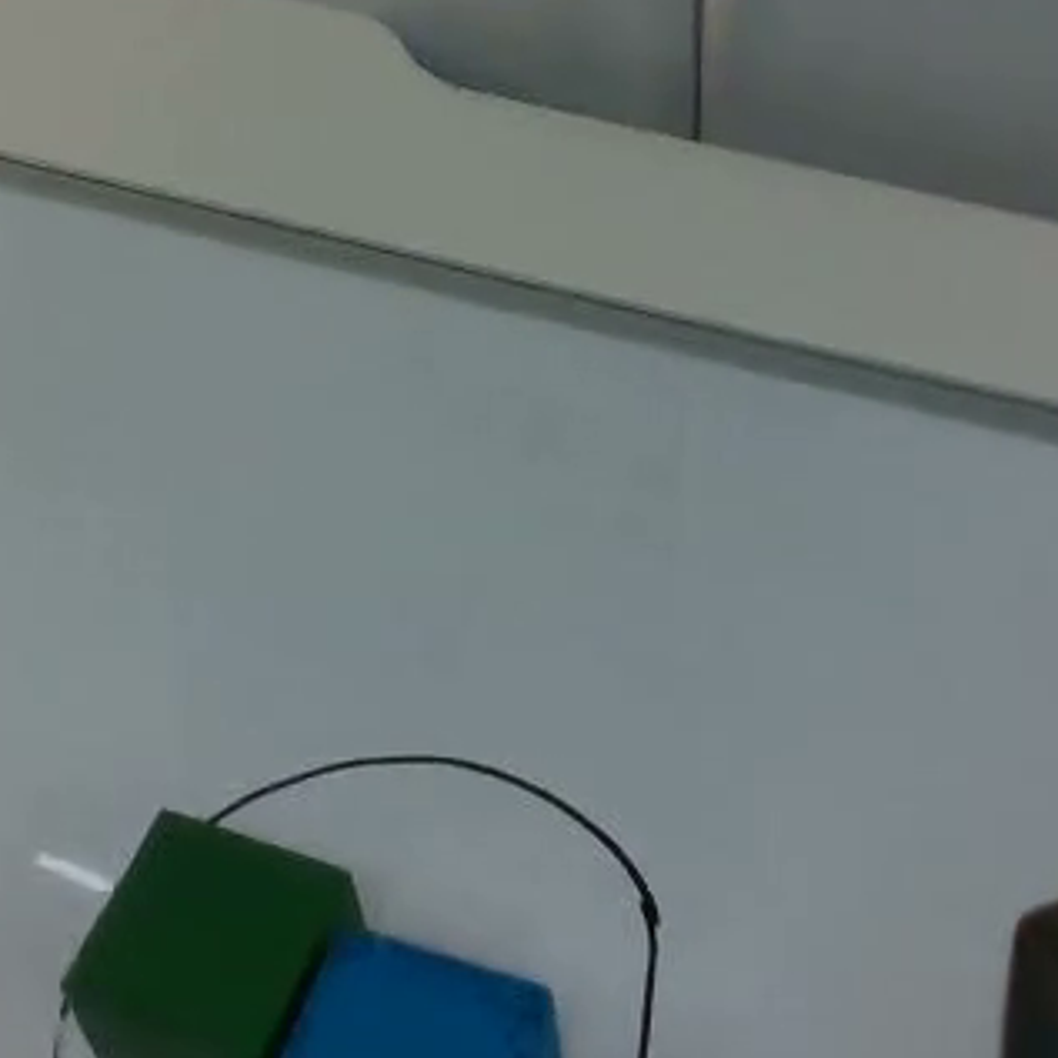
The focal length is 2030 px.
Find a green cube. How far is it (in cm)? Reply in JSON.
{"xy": [205, 969], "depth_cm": 44.7}
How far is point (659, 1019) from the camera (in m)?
0.481
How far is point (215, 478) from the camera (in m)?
0.614
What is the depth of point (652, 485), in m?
0.593
